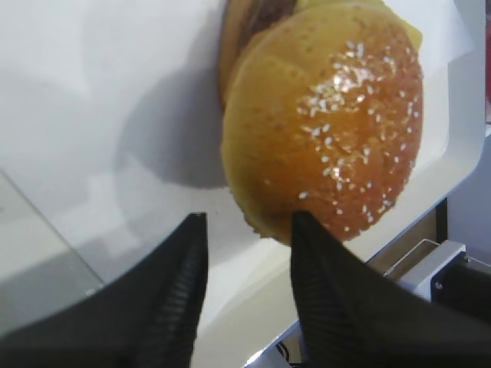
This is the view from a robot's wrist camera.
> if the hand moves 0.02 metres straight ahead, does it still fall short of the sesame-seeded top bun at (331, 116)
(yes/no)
no
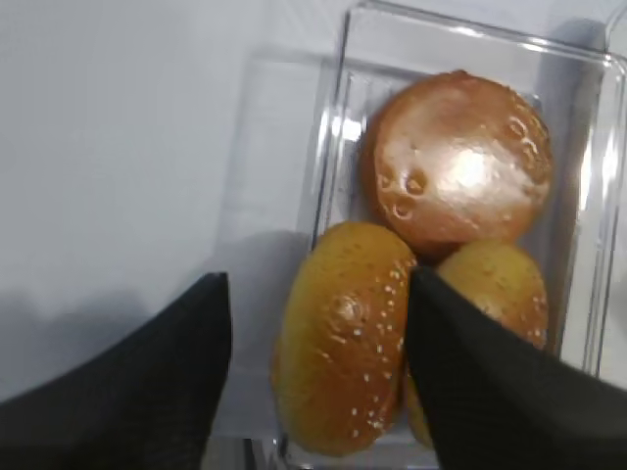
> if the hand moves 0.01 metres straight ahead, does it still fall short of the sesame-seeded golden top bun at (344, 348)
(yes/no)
yes
